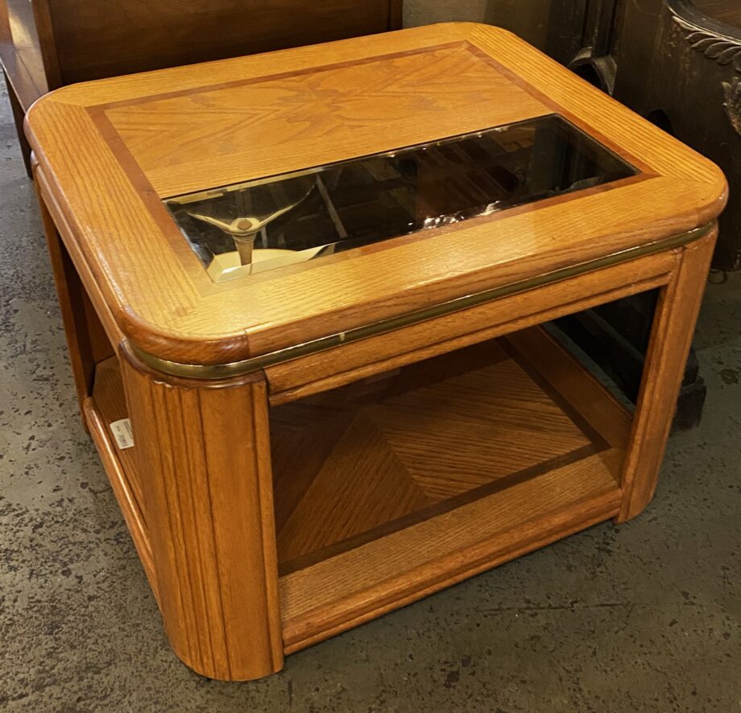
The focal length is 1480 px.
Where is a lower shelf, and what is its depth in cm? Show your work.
Pixel: (416, 477)
Opposite edges: (134, 529), (629, 433)
Span in the image = sqrt((629 - 134)**2 + (529 - 433)**2) = 504 px
Physical span ~ 62.7 cm
Depth = focal length * physical span / span in the image = 1480 * 62.7 / 504 = 184.1 cm
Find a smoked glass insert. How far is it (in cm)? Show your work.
Pixel: (387, 195)
Opposite edges: (188, 237), (610, 150)
Span in the image = sqrt((610 - 188)**2 + (237 - 150)**2) = 431 px
Physical span ~ 45.6 cm
Depth = focal length * physical span / span in the image = 1480 * 45.6 / 431 = 156.6 cm
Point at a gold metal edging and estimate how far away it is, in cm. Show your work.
Pixel: (407, 319)
Opposite edges: (146, 364), (709, 231)
Span in the image = sqrt((709 - 146)**2 + (364 - 231)**2) = 578 px
Physical span ~ 55.8 cm
Depth = focal length * physical span / span in the image = 1480 * 55.8 / 578 = 142.9 cm
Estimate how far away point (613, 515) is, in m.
1.828
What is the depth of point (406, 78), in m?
1.768
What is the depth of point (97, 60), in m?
1.847
